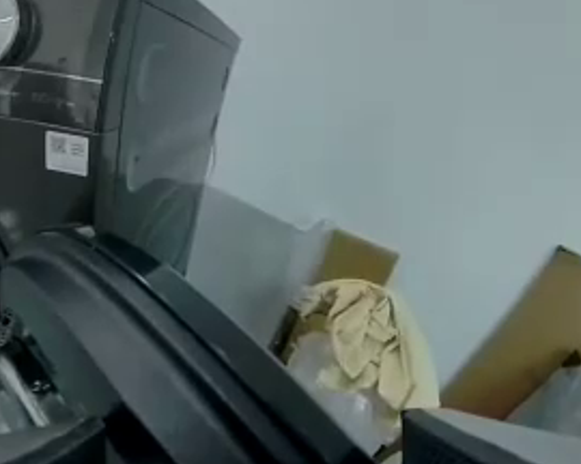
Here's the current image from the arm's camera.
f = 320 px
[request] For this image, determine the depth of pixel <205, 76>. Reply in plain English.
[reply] Maybe 47.8 centimeters.
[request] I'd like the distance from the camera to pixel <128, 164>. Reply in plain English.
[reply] It's about 28.3 centimeters away.
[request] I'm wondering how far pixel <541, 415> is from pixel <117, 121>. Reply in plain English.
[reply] ~110.5 centimeters
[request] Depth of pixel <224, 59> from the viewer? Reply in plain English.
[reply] I'd say 57.2 centimeters.
